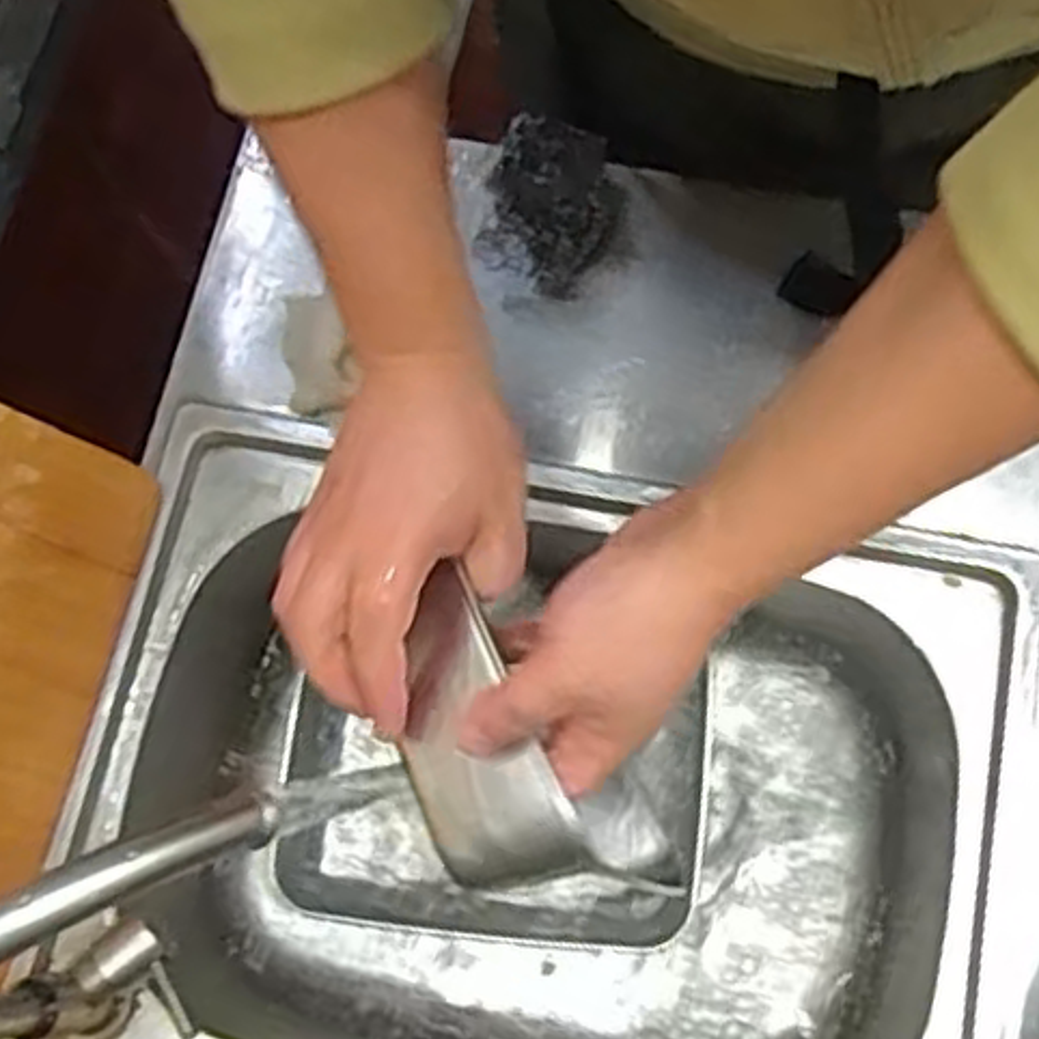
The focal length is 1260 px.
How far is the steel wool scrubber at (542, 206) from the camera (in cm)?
70.1
